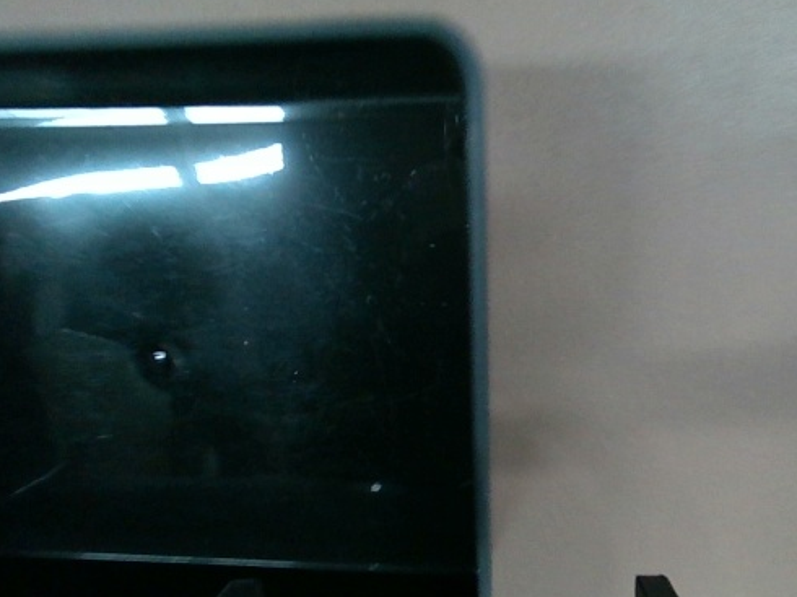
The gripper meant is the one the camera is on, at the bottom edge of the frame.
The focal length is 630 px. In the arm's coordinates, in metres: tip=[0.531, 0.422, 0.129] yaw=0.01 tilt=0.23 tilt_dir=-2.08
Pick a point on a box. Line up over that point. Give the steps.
Box: at (225, 235)
Where the gripper would land: (497, 402)
Offset right in the picture ≈ -0.110 m
Offset up in the picture ≈ 0.077 m
Picture right, in the arm's axes = (cos(yaw), sin(yaw)) = (cos(0.01), sin(0.01)) = (1.000, 0.010)
Picture up, in the arm's axes = (-sin(yaw), cos(yaw)) = (-0.010, 1.000)
Move = offset right × picture right + offset up × picture up = -0.110 × (1.000, 0.010) + 0.077 × (-0.010, 1.000) = (-0.111, 0.076) m
New position = tip + move = (0.531, 0.422) + (-0.111, 0.076) = (0.420, 0.498) m
Length of the move = √((-0.111)² + 0.076²) = 0.135 m
Lined up before the move (within 0.02 m)? 0.135 ≥ 0.02, so no
